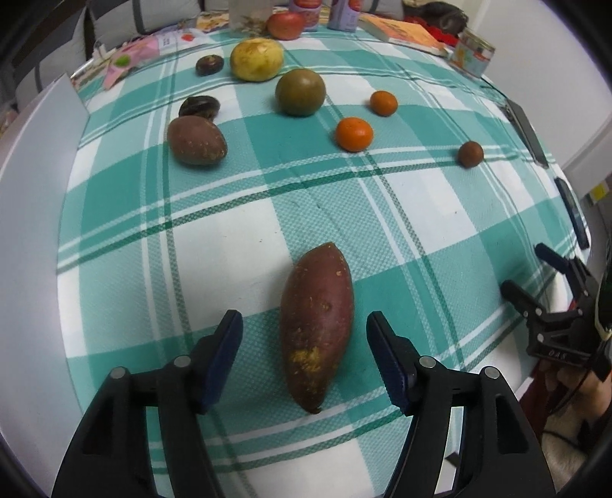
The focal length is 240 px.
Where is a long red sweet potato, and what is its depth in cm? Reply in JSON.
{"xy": [315, 326], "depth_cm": 10.7}
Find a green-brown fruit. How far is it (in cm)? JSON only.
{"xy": [300, 91], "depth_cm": 17.2}
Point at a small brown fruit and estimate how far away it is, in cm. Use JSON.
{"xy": [470, 154], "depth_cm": 18.6}
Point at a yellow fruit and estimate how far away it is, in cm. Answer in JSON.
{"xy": [257, 59], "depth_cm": 18.8}
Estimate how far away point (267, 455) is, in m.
0.107
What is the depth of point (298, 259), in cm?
15.3
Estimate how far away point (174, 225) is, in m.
0.154
